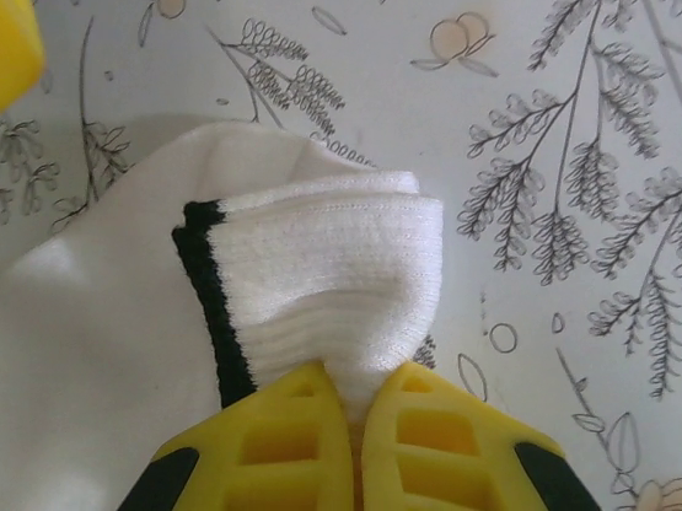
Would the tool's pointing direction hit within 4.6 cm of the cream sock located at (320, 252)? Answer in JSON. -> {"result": true}
